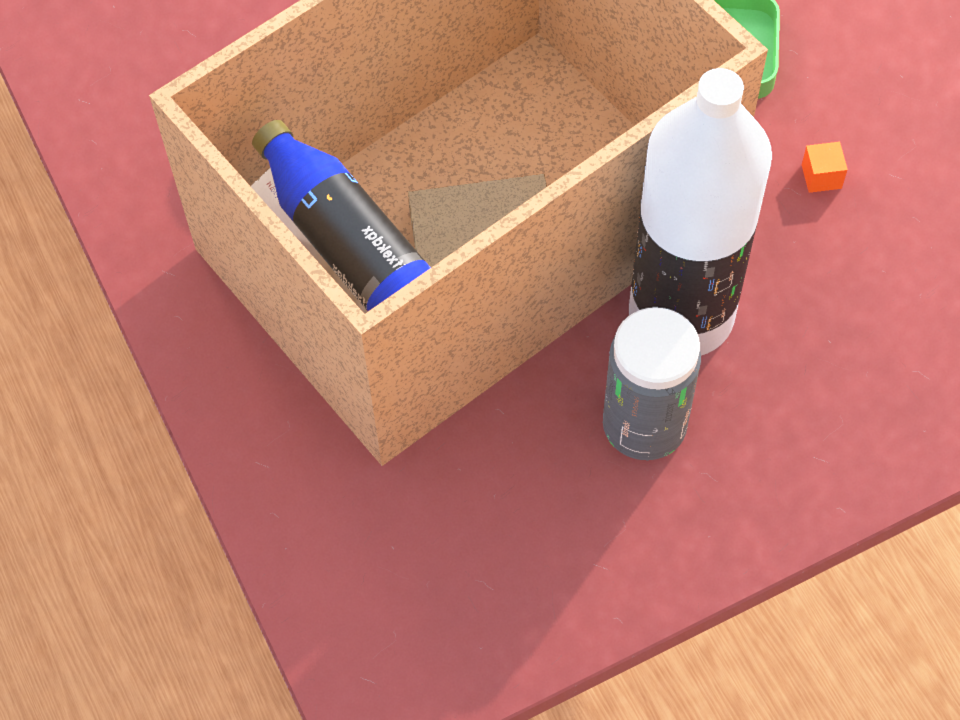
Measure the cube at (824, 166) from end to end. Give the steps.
Physical size: about 3.8 cm
Edge pixels: (821, 144), (827, 189)
Size in pixels = sqrt((827 - 821)^2 + (189 - 144)^2) = 45 px
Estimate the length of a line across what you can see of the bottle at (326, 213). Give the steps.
Physical size: about 5.6 cm
Edge pixels: (303, 233), (360, 185)
Size in pixels = sqrt((360 - 303)^2 + (233 - 185)^2) = 75 px
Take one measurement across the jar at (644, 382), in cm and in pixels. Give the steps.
Physical size: about 6.6 cm
Edge pixels: (607, 375), (694, 392)
Size in pixels = sqrt((694 - 607)^2 + (392 - 375)^2) = 89 px
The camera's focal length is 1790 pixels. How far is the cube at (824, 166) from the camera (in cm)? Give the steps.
Distance from the camera = focal length * physical size / size in pixels = 1790 * 3.8 / 45 = 151.2 cm
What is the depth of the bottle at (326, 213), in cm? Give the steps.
Distance from the camera = focal length * physical size / size in pixels = 1790 * 5.6 / 75 = 133.7 cm
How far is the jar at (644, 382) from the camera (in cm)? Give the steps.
Distance from the camera = focal length * physical size / size in pixels = 1790 * 6.6 / 89 = 132.7 cm
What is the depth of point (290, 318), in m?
1.374
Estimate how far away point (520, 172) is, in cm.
154.1
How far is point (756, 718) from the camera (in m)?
2.210
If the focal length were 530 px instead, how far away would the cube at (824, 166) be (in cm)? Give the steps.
Distance from the camera = focal length * physical size / size in pixels = 530 * 3.8 / 45 = 44.8 cm
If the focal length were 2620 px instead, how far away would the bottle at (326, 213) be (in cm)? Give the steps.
Distance from the camera = focal length * physical size / size in pixels = 2620 * 5.6 / 75 = 195.6 cm
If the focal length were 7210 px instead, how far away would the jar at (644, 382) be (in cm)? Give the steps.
Distance from the camera = focal length * physical size / size in pixels = 7210 * 6.6 / 89 = 534.7 cm
